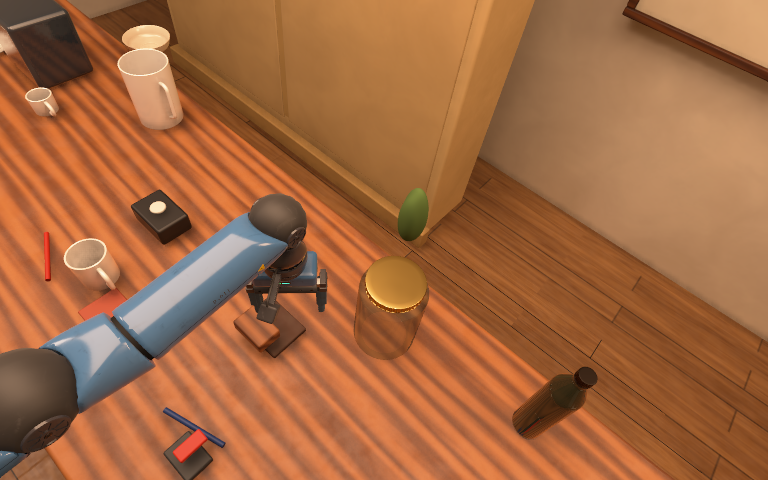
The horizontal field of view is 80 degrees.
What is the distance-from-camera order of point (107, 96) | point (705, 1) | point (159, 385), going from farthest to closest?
point (705, 1) → point (107, 96) → point (159, 385)

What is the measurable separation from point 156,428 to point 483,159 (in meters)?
2.45

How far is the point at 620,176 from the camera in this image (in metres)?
2.38

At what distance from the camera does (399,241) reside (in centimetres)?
248.3

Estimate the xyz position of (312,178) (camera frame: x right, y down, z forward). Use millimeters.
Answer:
(-416, -358, 2686)

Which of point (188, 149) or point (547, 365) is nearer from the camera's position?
point (188, 149)

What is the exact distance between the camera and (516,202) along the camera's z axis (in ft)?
9.02

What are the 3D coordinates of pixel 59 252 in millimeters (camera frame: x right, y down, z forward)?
(-822, 32, 1168)

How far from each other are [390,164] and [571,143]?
99.5cm

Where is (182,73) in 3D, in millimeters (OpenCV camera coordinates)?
(-1366, -1129, 3128)

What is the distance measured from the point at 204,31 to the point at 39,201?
6.183 ft

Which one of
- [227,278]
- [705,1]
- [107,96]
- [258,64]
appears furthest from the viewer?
[258,64]

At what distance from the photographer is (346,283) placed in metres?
1.21

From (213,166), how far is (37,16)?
68.7 centimetres

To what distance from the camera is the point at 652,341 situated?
228.6cm

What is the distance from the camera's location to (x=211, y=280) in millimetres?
529

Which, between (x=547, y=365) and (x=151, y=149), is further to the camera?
(x=547, y=365)

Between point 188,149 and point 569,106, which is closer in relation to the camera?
point 188,149

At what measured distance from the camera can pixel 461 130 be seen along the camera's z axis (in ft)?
6.37

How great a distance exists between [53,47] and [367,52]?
1.10m

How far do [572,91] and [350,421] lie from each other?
1993mm

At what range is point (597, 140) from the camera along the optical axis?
2.35 m

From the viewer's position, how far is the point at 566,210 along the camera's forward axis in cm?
273.3
